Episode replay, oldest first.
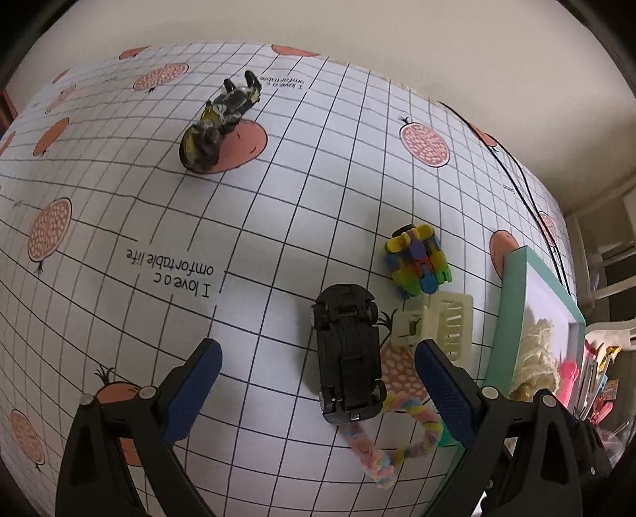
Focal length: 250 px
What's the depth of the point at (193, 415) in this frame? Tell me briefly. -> Estimated at 7.1 centimeters.
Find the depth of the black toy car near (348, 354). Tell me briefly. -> About 11.8 centimeters.
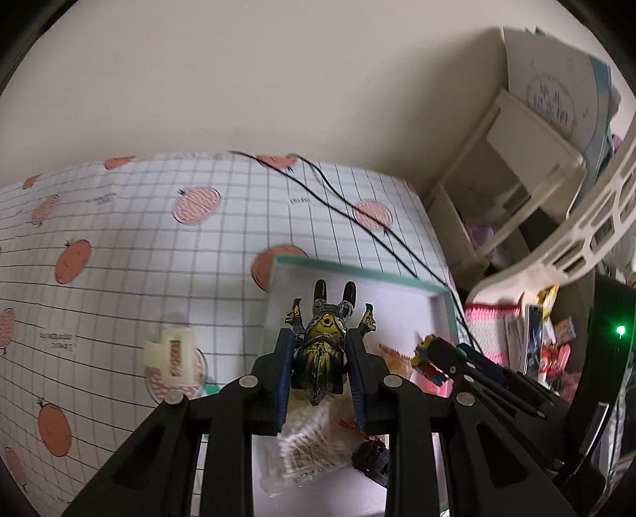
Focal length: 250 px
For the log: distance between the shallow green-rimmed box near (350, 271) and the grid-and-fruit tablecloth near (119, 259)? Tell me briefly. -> The distance is about 28.1 centimeters.
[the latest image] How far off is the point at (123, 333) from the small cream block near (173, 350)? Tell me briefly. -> It comes to 7.8 centimeters.
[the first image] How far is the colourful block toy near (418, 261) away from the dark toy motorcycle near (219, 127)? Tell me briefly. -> Around 15.9 centimeters.
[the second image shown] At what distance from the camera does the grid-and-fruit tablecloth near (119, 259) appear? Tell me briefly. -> Roughly 22.5 centimeters from the viewpoint.
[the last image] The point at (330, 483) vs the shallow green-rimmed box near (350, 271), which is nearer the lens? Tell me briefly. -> The point at (330, 483), by the look of it.
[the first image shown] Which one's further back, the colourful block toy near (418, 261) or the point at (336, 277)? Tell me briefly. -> The point at (336, 277) is further away.
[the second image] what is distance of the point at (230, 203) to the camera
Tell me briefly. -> 30.7 centimeters.
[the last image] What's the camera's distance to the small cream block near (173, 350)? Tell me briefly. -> Somewhere near 17.9 centimeters.
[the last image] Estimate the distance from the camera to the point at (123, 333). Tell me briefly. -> 19.0 centimeters, roughly.
